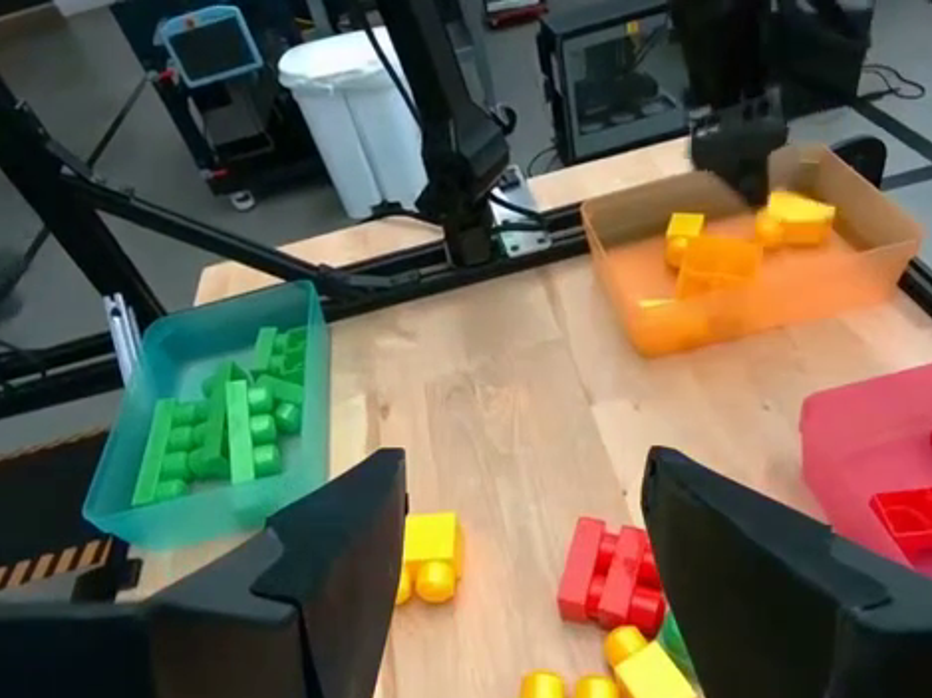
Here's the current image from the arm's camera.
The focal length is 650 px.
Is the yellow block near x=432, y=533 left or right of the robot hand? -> left
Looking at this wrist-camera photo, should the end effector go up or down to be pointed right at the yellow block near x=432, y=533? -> down
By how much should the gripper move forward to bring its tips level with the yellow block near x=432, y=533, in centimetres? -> 29.4
